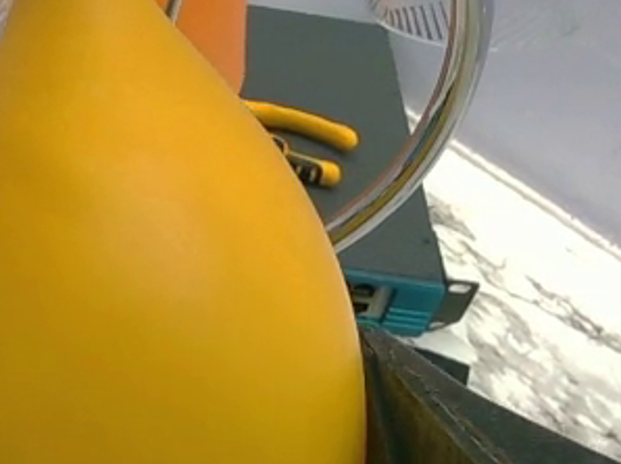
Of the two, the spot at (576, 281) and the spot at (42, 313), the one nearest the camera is the spot at (42, 313).
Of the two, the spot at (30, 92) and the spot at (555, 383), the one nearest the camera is the spot at (30, 92).
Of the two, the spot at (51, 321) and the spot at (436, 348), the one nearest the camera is the spot at (51, 321).
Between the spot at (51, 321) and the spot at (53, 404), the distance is 9 millimetres.
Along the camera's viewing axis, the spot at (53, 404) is 85 millimetres out.
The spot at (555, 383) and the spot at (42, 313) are 440 millimetres apart.
